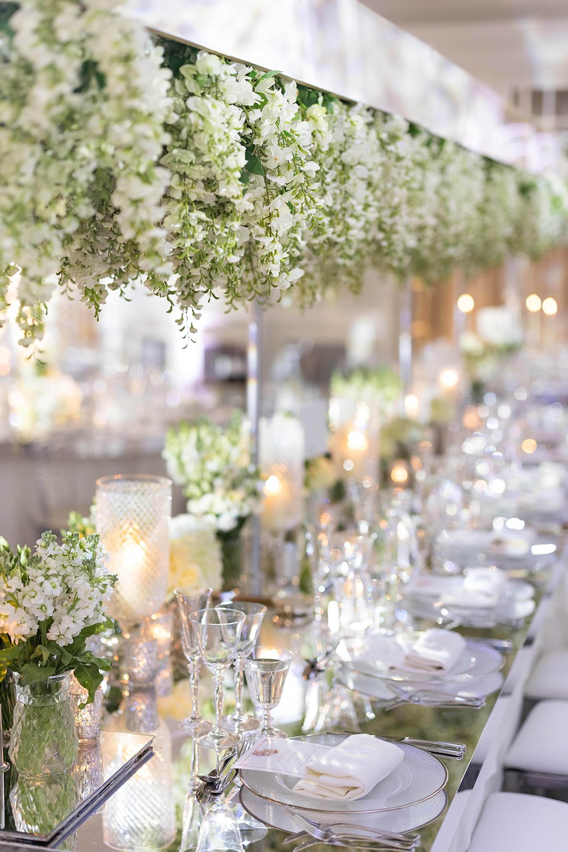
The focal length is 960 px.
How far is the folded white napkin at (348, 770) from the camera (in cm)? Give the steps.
Opposite edges: (310, 796), (391, 743)
Actual size: about 13.9 cm
Size in the image = sqrt((391 - 310)^2 + (796 - 743)^2) = 97 px
Depth = focal length * actual size / size in the image = 960 * 13.9 / 97 = 137.6 cm
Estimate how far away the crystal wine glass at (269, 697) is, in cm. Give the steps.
Opposite edges: (280, 650), (273, 737)
Actual size: about 14.0 cm
Size in the image = sqrt((280 - 273)^2 + (737 - 650)^2) = 87 px
Depth = focal length * actual size / size in the image = 960 * 14.0 / 87 = 154.5 cm
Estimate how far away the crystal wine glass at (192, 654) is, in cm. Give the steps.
Opposite edges: (193, 588), (193, 737)
Actual size: about 25.5 cm
Size in the image = 737 - 588 = 149 px
Depth = focal length * actual size / size in the image = 960 * 25.5 / 149 = 164.3 cm
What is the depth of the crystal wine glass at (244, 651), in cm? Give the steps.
Opposite edges: (240, 601), (240, 734)
Actual size: about 22.8 cm
Size in the image = 734 - 601 = 133 px
Depth = focal length * actual size / size in the image = 960 * 22.8 / 133 = 164.6 cm
